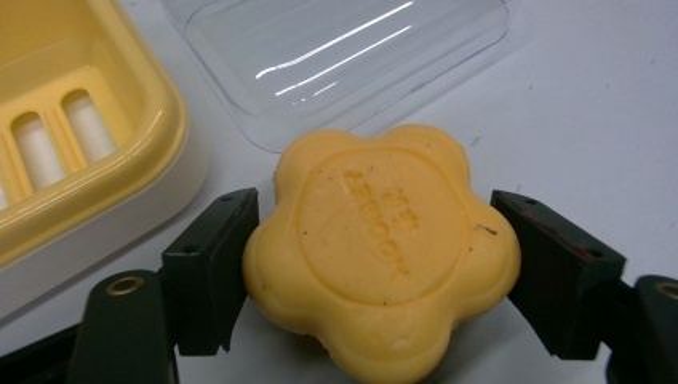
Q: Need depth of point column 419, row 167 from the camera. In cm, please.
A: Roughly 7.0 centimetres.
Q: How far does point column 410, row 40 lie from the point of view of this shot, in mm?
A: The camera is 147 millimetres from point column 410, row 40.
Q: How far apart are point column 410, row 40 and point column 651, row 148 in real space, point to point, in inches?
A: About 3.9 inches apart.
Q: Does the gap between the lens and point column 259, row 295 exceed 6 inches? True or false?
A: false
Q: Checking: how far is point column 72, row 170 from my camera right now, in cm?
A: Looks like 11.4 centimetres.
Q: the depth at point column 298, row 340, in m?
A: 0.098 metres.
